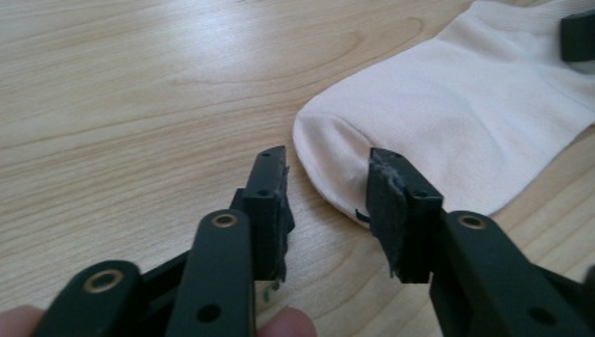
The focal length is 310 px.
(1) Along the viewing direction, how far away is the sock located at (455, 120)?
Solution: roughly 11.6 centimetres
